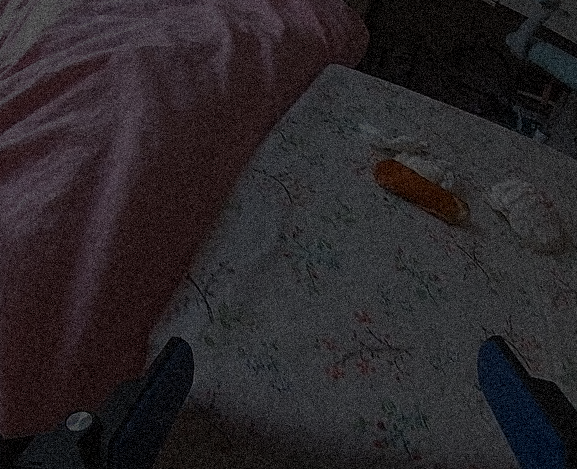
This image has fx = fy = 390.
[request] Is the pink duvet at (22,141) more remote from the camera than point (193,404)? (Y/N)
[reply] Y
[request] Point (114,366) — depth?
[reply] 17.9 cm
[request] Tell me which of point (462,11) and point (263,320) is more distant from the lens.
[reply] point (462,11)
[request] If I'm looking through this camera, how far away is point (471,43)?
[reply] 149.6 cm
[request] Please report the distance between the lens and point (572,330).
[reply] 24.9 cm
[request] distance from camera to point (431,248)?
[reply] 28.9 cm
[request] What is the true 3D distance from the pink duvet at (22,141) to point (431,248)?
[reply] 31.1 cm
